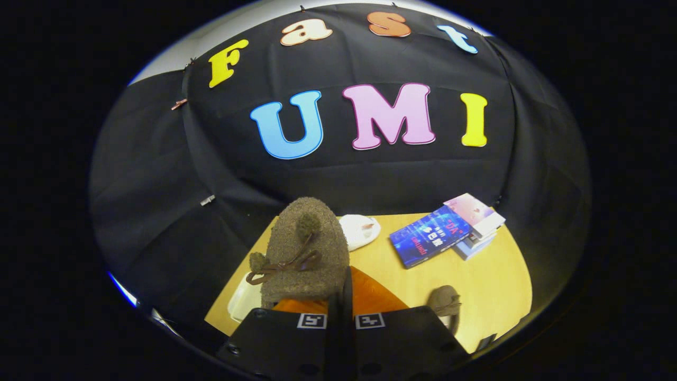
**Question:** What's the distance from my viewpoint to the blue book @ <429, 236>? [m] Answer in a sentence.
**Answer:** From the lens, the blue book @ <429, 236> is about 0.537 meters away.

**Question:** Give the depth of the surface at <336, 83> relative to the camera. [m] Answer in a sentence.
**Answer:** From the viewpoint of this photo, the surface at <336, 83> is 0.556 meters away.

**Question:** Roughly how far is the blue book @ <429, 236> from the surface at <316, 141> in the actual scene? [m] Answer in a sentence.
**Answer:** Taking depth into account, the blue book @ <429, 236> and the surface at <316, 141> are 0.627 meters apart.

